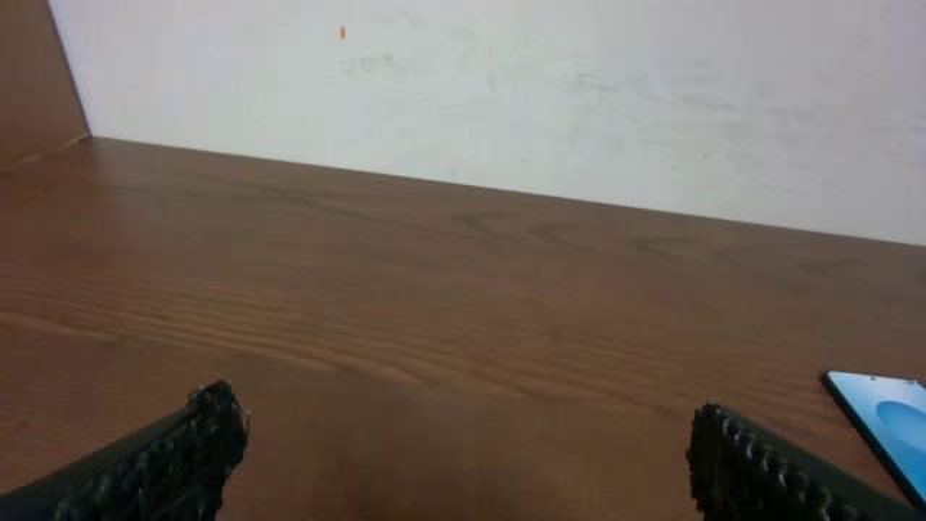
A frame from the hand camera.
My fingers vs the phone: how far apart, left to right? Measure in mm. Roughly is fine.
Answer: right by 303 millimetres
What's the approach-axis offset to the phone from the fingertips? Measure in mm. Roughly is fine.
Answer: 188 millimetres
